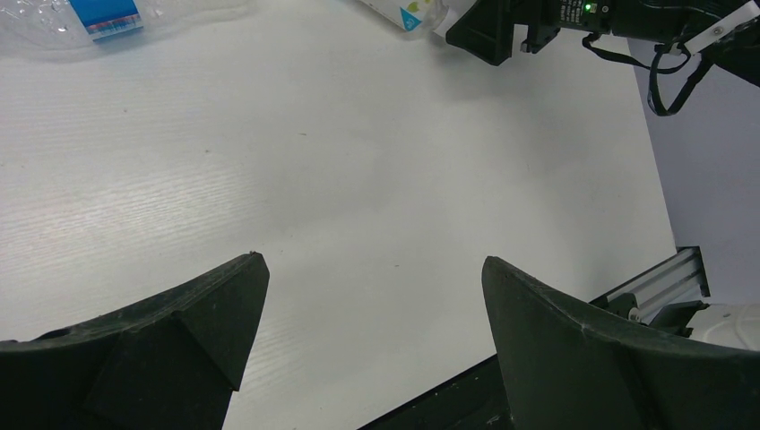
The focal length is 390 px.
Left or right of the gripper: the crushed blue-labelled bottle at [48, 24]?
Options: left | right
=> left
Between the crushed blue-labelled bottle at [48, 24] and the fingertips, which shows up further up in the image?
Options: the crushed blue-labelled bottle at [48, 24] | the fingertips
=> the crushed blue-labelled bottle at [48, 24]
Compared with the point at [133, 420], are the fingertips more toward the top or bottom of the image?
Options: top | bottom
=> top
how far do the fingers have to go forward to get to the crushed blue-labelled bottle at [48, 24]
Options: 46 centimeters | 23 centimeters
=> 23 centimeters
